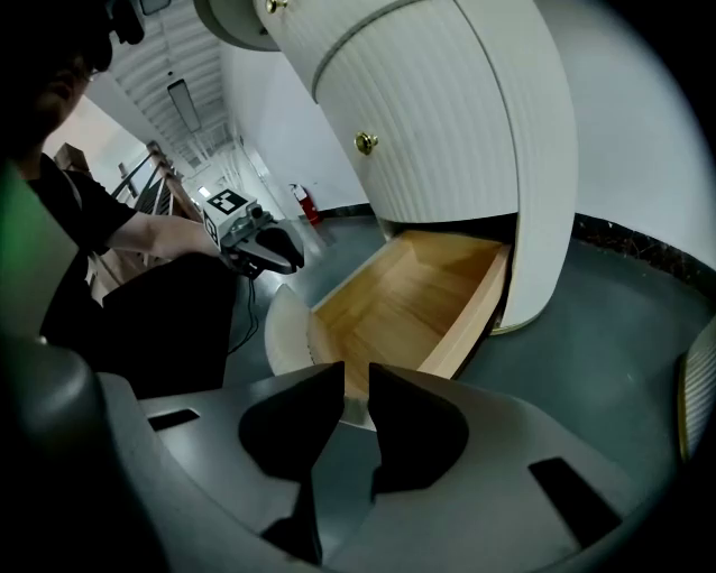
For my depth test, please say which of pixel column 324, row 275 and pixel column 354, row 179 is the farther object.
Pixel column 354, row 179.
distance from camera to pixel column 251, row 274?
Around 0.310 m.
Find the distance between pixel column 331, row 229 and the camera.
Around 1.332 m.
